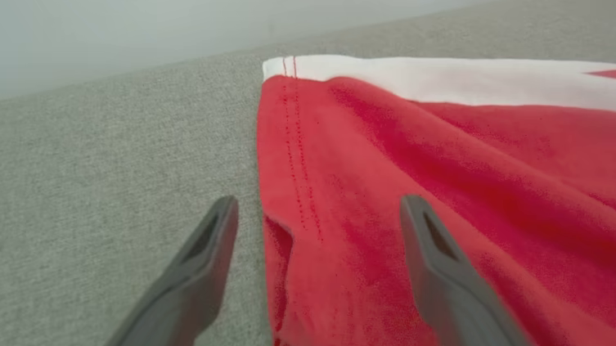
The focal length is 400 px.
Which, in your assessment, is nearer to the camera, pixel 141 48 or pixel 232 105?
pixel 232 105

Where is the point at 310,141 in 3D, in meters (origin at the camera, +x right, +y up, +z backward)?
(0.001, 0.013, -0.168)

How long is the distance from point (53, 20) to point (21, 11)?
22 millimetres

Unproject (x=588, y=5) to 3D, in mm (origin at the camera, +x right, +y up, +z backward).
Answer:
(206, 123, -290)

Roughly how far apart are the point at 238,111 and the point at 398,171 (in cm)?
8.4

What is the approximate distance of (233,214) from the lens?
0.338ft

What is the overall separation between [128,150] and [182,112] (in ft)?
0.109

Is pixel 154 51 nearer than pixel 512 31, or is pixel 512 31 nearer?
pixel 512 31

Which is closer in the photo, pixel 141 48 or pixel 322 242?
pixel 322 242

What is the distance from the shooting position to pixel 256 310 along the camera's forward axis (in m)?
0.127

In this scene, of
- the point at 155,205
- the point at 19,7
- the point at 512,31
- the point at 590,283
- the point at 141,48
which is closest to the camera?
the point at 590,283

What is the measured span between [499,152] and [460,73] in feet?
0.188

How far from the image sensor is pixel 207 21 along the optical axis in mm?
368

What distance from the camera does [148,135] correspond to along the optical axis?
0.600 feet

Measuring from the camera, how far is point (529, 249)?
13.3 cm

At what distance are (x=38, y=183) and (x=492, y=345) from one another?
17.5cm

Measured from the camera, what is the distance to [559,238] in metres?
0.132

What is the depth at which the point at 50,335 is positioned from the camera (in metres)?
0.119

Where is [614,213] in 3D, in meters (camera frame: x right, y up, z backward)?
(0.102, -0.013, -0.127)

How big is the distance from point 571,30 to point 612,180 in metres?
0.157

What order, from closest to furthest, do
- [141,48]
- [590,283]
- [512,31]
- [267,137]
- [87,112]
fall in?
1. [590,283]
2. [267,137]
3. [87,112]
4. [512,31]
5. [141,48]

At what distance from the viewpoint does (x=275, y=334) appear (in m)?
0.117

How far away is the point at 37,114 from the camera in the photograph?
19.8 centimetres
